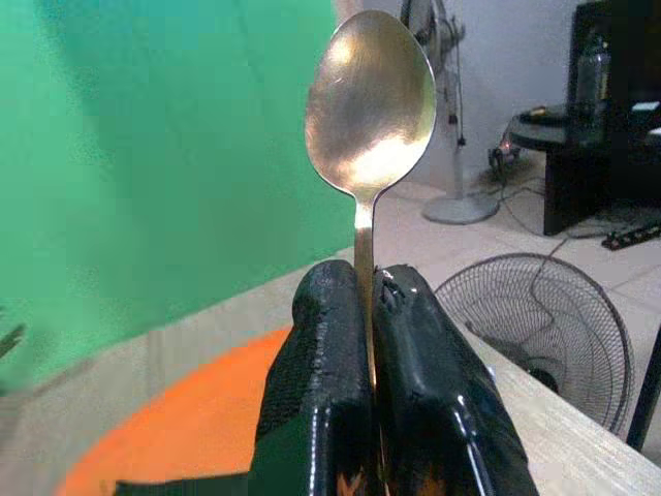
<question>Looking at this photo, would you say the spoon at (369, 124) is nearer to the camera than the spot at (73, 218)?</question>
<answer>Yep</answer>
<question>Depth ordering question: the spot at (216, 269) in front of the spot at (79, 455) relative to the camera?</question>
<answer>Nope</answer>
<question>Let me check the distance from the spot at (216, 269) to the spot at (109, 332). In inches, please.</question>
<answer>Around 4.2 in.</answer>
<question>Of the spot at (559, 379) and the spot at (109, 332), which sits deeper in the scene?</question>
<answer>The spot at (559, 379), I'd say.</answer>
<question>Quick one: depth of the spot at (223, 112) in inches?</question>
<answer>I'd say 14.0 in.</answer>
